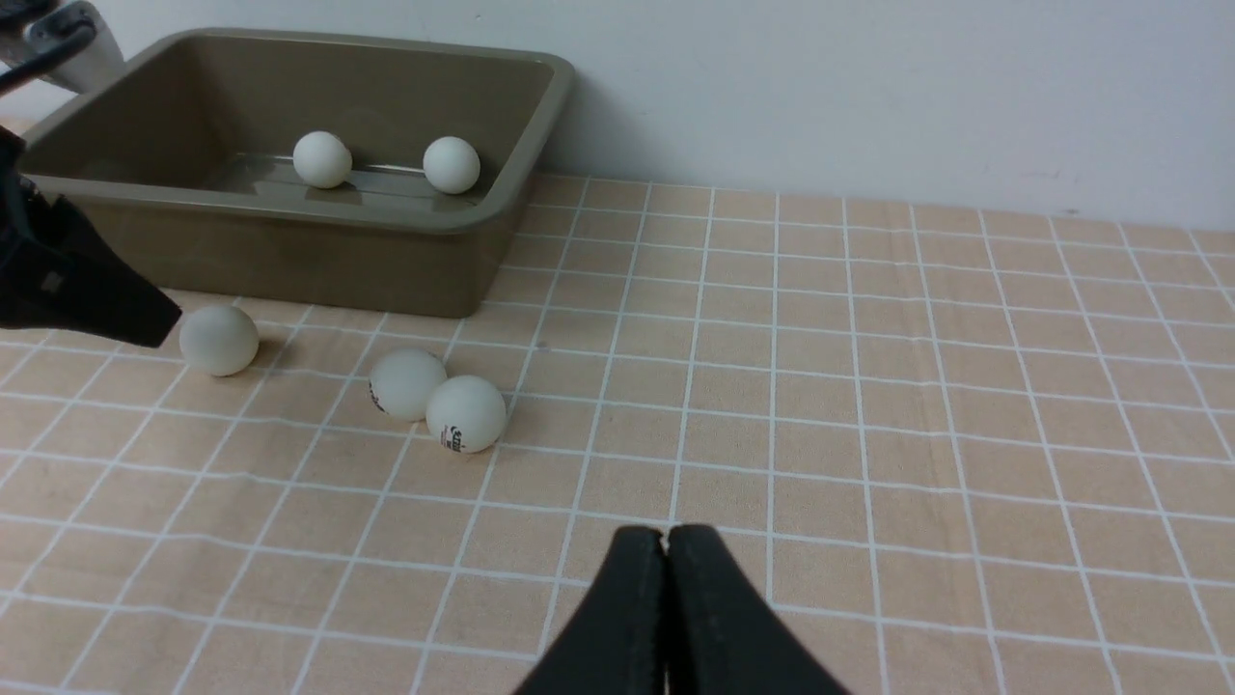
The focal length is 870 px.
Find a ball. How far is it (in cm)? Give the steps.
Position in the image: (465, 416)
Opposite edges: (438, 387), (495, 440)
Size in pixels = √((495 - 438)² + (440 - 387)²) = 78 px
Actual size ≈ 3.9 cm
Depth = focal length × actual size / size in pixels = 870 × 3.9 / 78 = 43.5 cm
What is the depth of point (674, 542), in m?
0.110
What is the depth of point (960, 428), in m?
0.472
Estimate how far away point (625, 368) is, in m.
0.508
